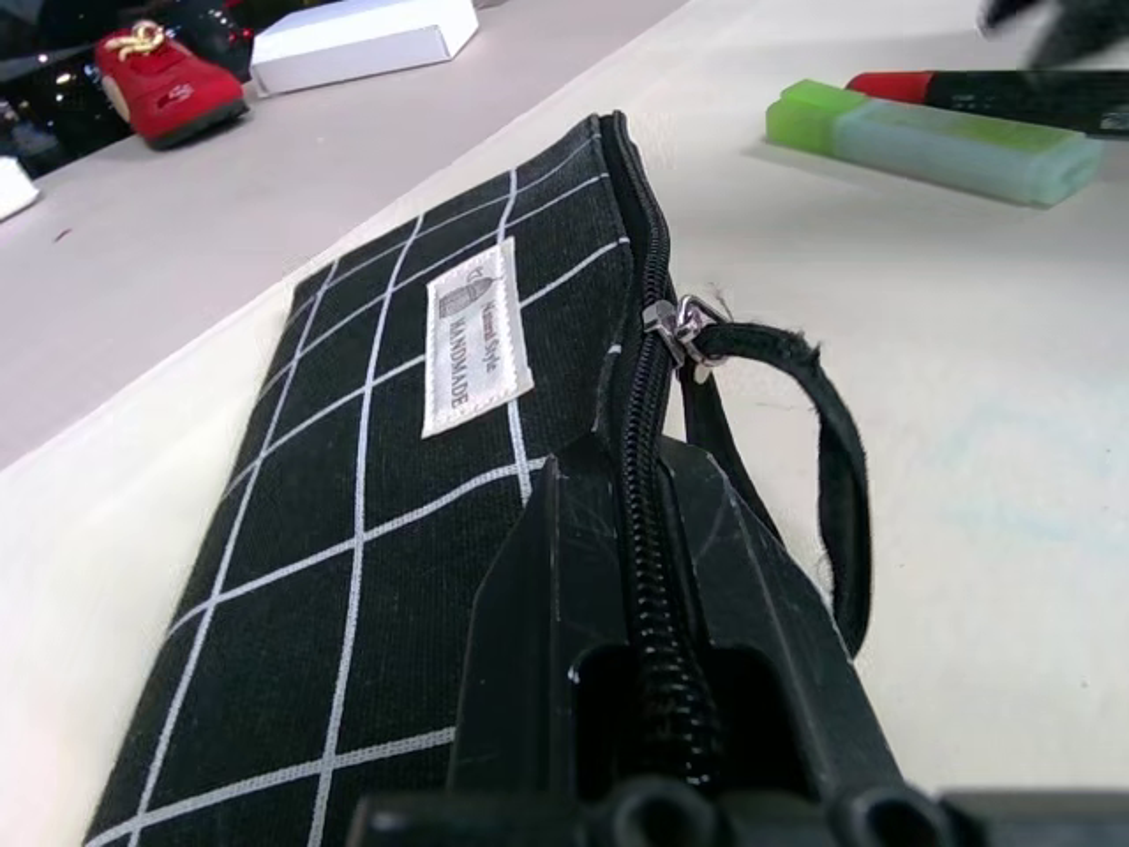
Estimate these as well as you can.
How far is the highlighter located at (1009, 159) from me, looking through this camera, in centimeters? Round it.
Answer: It's 21 centimeters away.
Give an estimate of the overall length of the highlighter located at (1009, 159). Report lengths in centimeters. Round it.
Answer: close to 11 centimeters
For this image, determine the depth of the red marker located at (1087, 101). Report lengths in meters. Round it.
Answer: Looks like 0.22 meters.
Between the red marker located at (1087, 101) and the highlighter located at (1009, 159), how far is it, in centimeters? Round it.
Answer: My estimate is 4 centimeters.
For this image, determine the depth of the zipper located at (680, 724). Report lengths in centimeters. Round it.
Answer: 6 centimeters from the camera.
